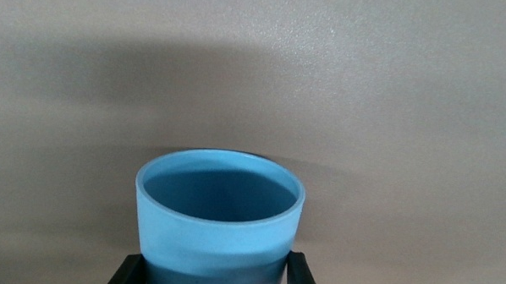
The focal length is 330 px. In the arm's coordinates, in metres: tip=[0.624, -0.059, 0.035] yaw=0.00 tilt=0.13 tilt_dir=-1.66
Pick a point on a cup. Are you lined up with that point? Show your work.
Cup: pixel (219, 210)
Where the gripper would land: (215, 265)
Offset right in the image ≈ 0.000 m
Offset up in the image ≈ 0.015 m
Image right, in the arm's axes = (cos(yaw), sin(yaw)) = (cos(0.00), sin(0.00)) = (1.000, 0.000)
Image up, in the arm's axes = (-sin(yaw), cos(yaw)) = (0.000, 1.000)
Move = offset right × image right + offset up × image up = 0.000 × (1.000, 0.000) + 0.015 × (0.000, 1.000) = (0.000, 0.015) m
New position = tip + move = (0.624, -0.059) + (0.000, 0.015) = (0.624, -0.044) m
Length of the move = √(0.000² + 0.015²) = 0.015 m
Lined up (within 0.02 m)? 0.015 < 0.02, so yes
